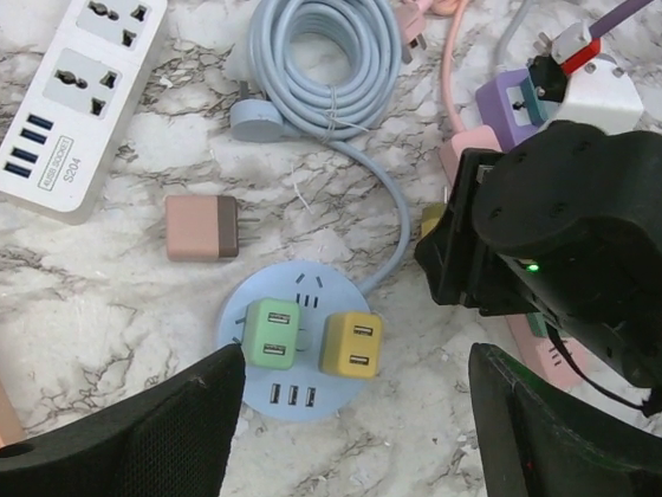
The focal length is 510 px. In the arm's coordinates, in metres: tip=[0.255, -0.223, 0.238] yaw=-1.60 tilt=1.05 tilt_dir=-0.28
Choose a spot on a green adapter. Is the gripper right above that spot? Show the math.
Green adapter: pixel (271, 314)
Where the gripper would land: (239, 354)
Offset right in the picture ≈ 0.006 m
Offset up in the picture ≈ 0.022 m
Picture right, in the arm's axes = (cos(yaw), sin(yaw)) = (cos(-1.60), sin(-1.60)) = (-0.029, -1.000)
Picture up, in the arm's axes = (-sin(yaw), cos(yaw)) = (1.000, -0.029)
Move = offset right * picture right + offset up * picture up = 0.006 * (-0.029, -1.000) + 0.022 * (1.000, -0.029) = (0.022, -0.007) m
Goal = tip + move = (0.255, -0.223) + (0.022, -0.007) = (0.277, -0.230) m
Distance to move = sqrt(0.022^2 + (-0.007)^2) = 0.023 m
Lined up (within 0.02 m)? 0.023 >= 0.02, so no
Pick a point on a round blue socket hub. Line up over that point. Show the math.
Round blue socket hub: pixel (298, 395)
Where the gripper would land: (239, 354)
Offset right in the picture ≈ 0.035 m
Offset up in the picture ≈ -0.027 m
Picture right, in the arm's axes = (cos(yaw), sin(yaw)) = (cos(-1.60), sin(-1.60)) = (-0.029, -1.000)
Picture up, in the arm's axes = (-sin(yaw), cos(yaw)) = (1.000, -0.029)
Move = offset right * picture right + offset up * picture up = 0.035 * (-0.029, -1.000) + (-0.027) * (1.000, -0.029) = (-0.028, -0.034) m
Goal = tip + move = (0.255, -0.223) + (-0.028, -0.034) = (0.227, -0.257) m
Distance to move = sqrt((-0.028)^2 + (-0.034)^2) = 0.044 m
Already lined up (within 0.02 m)? 0.044 >= 0.02, so no
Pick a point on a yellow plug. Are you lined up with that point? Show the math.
Yellow plug: pixel (354, 328)
Where the gripper would land: (239, 354)
Offset right in the picture ≈ 0.057 m
Offset up in the picture ≈ 0.016 m
Picture right, in the arm's axes = (cos(yaw), sin(yaw)) = (cos(-1.60), sin(-1.60)) = (-0.029, -1.000)
Picture up, in the arm's axes = (-sin(yaw), cos(yaw)) = (1.000, -0.029)
Move = offset right * picture right + offset up * picture up = 0.057 * (-0.029, -1.000) + 0.016 * (1.000, -0.029) = (0.014, -0.057) m
Goal = tip + move = (0.255, -0.223) + (0.014, -0.057) = (0.269, -0.280) m
Distance to move = sqrt(0.014^2 + (-0.057)^2) = 0.059 m
Lined up (within 0.02 m)? 0.059 >= 0.02, so no
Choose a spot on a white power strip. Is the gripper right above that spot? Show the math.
White power strip: pixel (83, 95)
Where the gripper would land: (239, 354)
Offset right in the picture ≈ -0.101 m
Offset up in the picture ≈ 0.154 m
Picture right, in the arm's axes = (cos(yaw), sin(yaw)) = (cos(-1.60), sin(-1.60)) = (-0.029, -1.000)
Picture up, in the arm's axes = (-sin(yaw), cos(yaw)) = (1.000, -0.029)
Move = offset right * picture right + offset up * picture up = -0.101 * (-0.029, -1.000) + 0.154 * (1.000, -0.029) = (0.157, 0.097) m
Goal = tip + move = (0.255, -0.223) + (0.157, 0.097) = (0.412, -0.126) m
Distance to move = sqrt(0.157^2 + 0.097^2) = 0.185 m
Lined up (within 0.02 m)? 0.185 >= 0.02, so no
